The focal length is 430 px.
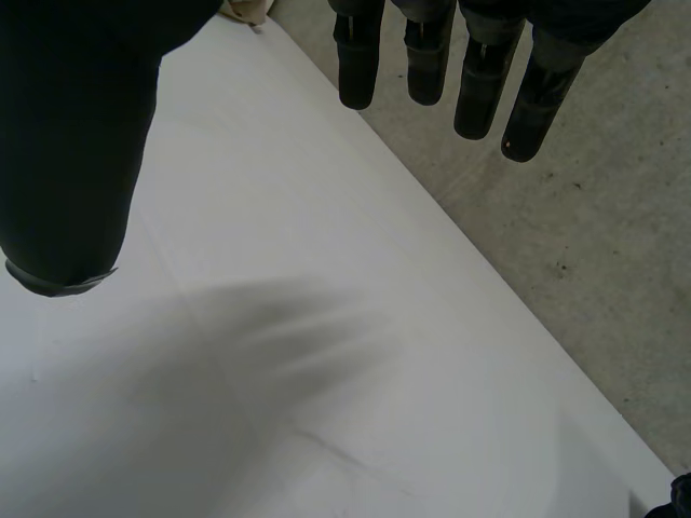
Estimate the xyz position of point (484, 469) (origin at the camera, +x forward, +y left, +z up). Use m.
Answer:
(0.294, -0.099, -0.150)

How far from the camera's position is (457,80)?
2.255ft

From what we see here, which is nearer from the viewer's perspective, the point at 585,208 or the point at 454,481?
the point at 454,481

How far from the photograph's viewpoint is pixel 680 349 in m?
0.54

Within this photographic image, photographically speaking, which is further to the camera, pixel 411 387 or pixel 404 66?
pixel 404 66

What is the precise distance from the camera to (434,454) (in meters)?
0.27

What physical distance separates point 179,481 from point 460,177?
62.7cm

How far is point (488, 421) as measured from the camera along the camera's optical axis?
341 millimetres

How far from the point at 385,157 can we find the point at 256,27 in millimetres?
332

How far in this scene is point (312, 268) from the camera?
0.33m

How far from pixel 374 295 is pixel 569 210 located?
39.7 centimetres

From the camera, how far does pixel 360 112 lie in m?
0.80

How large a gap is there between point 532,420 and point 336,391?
0.23 metres

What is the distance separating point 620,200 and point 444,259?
26.1 cm

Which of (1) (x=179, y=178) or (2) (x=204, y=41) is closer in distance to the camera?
(1) (x=179, y=178)

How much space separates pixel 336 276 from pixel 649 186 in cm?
46.7

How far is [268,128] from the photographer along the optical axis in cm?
46.2

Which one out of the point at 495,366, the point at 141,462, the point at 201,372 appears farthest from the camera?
the point at 495,366

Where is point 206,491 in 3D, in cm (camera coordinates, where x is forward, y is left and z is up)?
(17.2, 5.5, -9.6)

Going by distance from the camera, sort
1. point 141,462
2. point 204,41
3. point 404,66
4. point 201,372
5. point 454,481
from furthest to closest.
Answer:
point 404,66
point 204,41
point 454,481
point 201,372
point 141,462

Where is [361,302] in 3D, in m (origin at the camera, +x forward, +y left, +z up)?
(0.341, -0.016, -0.038)

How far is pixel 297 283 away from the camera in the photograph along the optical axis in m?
0.30

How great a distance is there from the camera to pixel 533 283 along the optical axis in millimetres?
637
